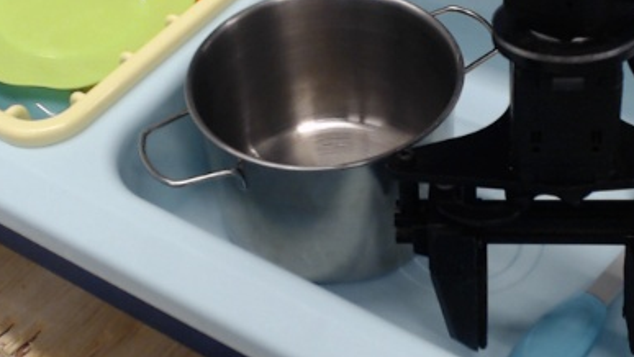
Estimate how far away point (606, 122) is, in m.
0.27
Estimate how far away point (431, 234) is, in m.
0.29
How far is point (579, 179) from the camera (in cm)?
27.9
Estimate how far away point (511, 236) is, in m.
0.30
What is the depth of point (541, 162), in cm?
27.7
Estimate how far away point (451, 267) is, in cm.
29.7
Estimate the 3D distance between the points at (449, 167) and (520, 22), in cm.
5.1
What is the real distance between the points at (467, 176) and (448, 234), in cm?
1.9
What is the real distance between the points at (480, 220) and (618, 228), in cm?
4.1
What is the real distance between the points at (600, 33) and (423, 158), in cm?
7.0
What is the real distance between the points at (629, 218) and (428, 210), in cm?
6.0
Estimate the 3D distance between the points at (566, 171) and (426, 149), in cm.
4.4
